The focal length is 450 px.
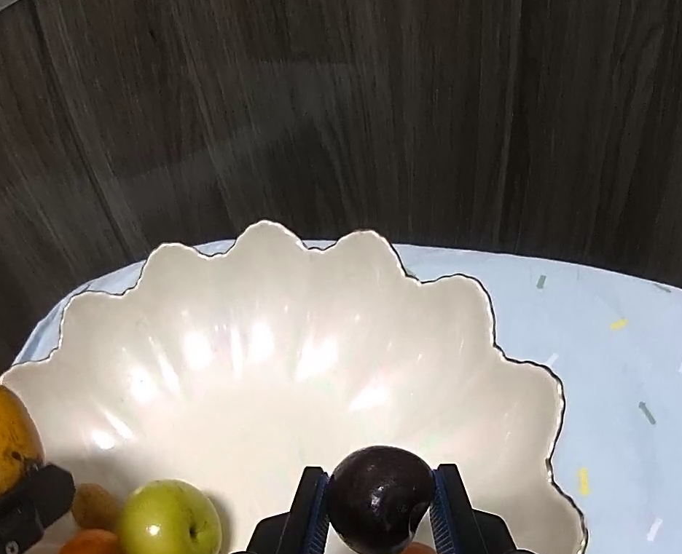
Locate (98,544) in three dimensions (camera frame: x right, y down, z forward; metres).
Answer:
(-0.111, 0.109, 0.150)

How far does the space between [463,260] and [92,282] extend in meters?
0.314

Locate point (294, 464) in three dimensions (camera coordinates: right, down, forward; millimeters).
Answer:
(-25, 94, 212)

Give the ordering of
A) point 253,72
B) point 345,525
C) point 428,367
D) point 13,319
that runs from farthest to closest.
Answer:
point 13,319 → point 253,72 → point 428,367 → point 345,525

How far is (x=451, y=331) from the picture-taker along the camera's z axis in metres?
0.205

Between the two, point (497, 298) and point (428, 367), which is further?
point (497, 298)

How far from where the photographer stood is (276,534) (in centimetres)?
8.4

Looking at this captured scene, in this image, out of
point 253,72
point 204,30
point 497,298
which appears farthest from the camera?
point 253,72

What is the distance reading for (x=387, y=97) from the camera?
420 mm

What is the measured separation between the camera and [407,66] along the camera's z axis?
406mm

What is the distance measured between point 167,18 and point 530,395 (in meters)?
0.366

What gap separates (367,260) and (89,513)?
0.195 meters

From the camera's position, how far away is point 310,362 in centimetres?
24.6

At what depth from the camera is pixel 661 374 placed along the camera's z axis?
0.221 meters

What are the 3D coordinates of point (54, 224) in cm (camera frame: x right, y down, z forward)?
(-26.8, -6.1, 36.0)

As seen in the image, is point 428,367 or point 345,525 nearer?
point 345,525

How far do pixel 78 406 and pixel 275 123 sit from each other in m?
0.290

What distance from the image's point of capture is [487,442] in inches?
6.95

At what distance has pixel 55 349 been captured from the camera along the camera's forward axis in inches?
8.69

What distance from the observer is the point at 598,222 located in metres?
0.400

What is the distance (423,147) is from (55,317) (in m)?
0.397

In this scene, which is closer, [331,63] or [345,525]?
[345,525]

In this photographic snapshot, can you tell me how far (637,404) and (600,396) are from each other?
24 millimetres
